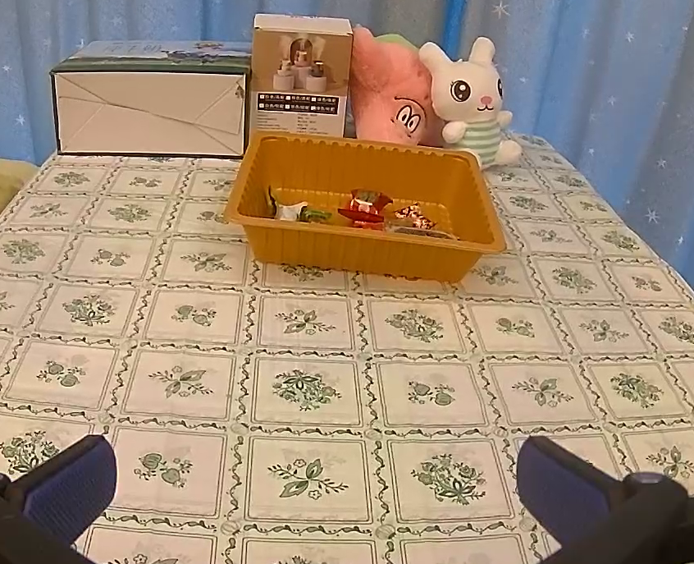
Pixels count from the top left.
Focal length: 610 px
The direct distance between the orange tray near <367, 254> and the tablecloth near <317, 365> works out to 0.144 meters.
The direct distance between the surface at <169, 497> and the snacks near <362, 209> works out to 0.400 meters.
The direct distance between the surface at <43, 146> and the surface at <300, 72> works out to 0.805 meters.
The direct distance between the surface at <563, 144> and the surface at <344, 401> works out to 0.843 meters.
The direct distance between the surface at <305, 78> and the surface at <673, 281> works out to 0.551 meters.
